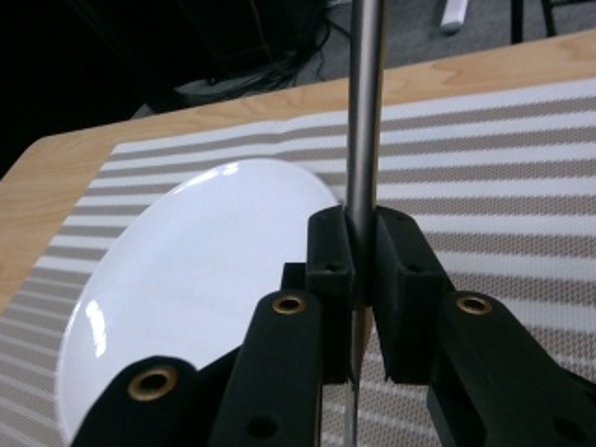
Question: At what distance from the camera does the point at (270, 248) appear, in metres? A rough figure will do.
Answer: about 0.25 m

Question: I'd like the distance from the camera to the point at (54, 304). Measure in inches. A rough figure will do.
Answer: about 13 in

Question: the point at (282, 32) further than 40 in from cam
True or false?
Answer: true

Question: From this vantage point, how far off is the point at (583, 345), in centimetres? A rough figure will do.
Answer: about 15 cm

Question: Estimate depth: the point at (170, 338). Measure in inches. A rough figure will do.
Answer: about 10 in

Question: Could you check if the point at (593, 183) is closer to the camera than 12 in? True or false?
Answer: true

